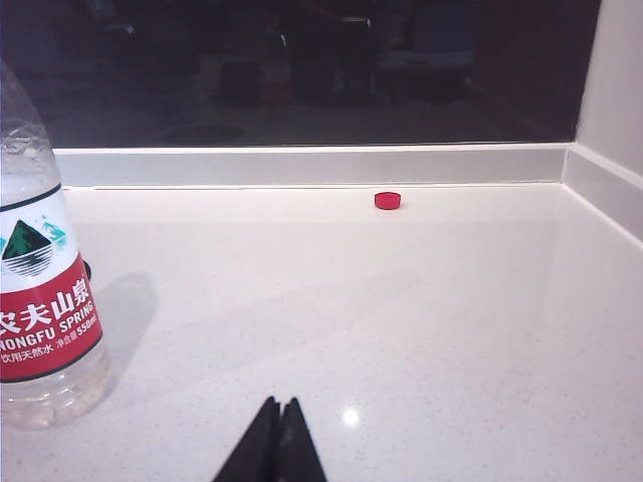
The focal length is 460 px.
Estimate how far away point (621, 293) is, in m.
0.371
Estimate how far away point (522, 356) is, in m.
0.302
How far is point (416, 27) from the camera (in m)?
0.580
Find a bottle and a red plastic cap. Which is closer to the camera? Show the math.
Bottle: pixel (54, 360), depth ≈ 23.6 cm
Red plastic cap: pixel (385, 200), depth ≈ 56.6 cm
Depths: 23.6 < 56.6
Closer: bottle
